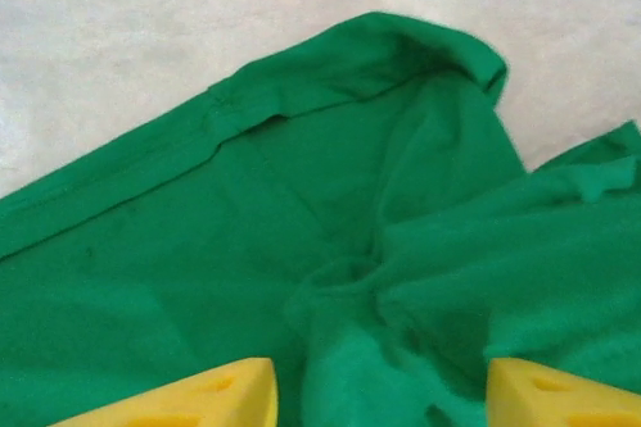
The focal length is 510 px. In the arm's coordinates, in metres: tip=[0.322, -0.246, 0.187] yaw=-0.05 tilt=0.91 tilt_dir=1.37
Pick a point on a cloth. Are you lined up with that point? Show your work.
Cloth: pixel (335, 216)
Going straight down, the gripper lands at: (328, 408)
Error right in the picture ~ 0.005 m
Error up in the picture ~ 0.097 m
Picture right, in the arm's axes = (cos(yaw), sin(yaw)) = (cos(-0.05), sin(-0.05)) = (0.999, -0.050)
Picture up, in the arm's axes = (-sin(yaw), cos(yaw)) = (0.050, 0.999)
Move = error right * picture right + error up * picture up = 0.005 * (0.999, -0.050) + 0.097 * (0.050, 0.999) = (0.010, 0.097) m
Goal = tip + move = (0.322, -0.246) + (0.010, 0.097) = (0.332, -0.149) m
Length of the move = sqrt(0.010**2 + 0.097**2) = 0.098 m
Lined up (within 0.02 m)? 0.098 >= 0.02, so no
